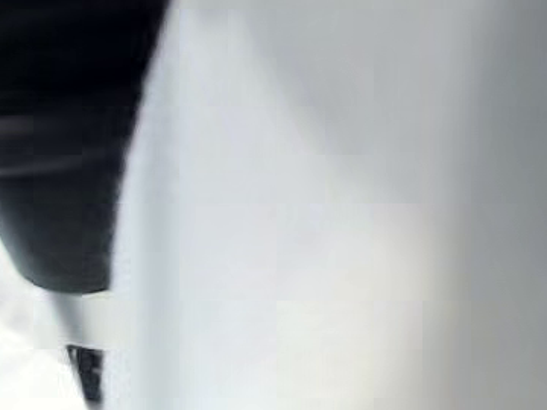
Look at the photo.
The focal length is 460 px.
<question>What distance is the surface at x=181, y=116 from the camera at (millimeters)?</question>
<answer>around 49 millimeters</answer>
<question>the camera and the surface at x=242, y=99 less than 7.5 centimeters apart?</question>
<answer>yes</answer>
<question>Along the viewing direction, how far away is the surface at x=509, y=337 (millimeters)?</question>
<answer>around 39 millimeters</answer>
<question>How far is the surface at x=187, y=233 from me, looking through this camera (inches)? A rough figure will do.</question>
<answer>around 2 inches</answer>
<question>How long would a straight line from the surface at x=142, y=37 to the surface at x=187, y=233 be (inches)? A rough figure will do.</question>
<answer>around 1 inch</answer>
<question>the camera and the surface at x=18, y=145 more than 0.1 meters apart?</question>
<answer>no</answer>
